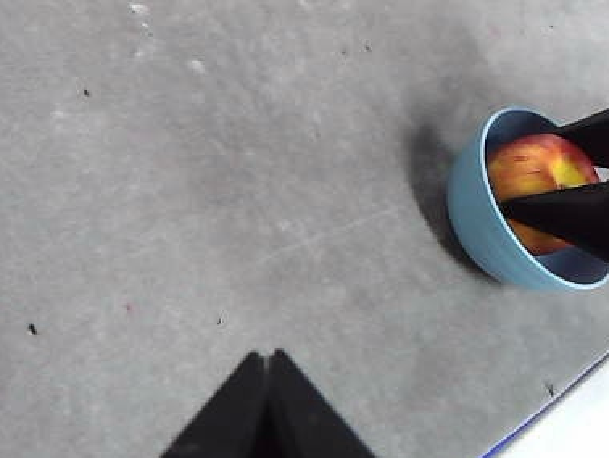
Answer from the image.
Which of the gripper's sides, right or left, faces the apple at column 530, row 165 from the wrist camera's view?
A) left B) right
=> B) right
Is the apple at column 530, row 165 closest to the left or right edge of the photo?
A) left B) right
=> B) right
